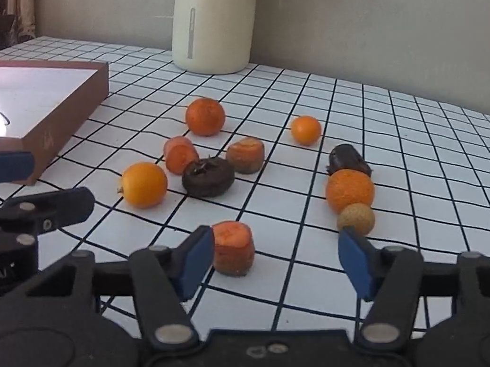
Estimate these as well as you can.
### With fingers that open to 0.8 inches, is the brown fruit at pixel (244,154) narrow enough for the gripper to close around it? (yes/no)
no

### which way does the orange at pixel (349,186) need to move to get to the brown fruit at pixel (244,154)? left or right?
left

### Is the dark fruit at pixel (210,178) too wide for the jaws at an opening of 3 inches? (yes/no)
no

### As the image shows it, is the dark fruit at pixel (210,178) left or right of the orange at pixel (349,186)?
left

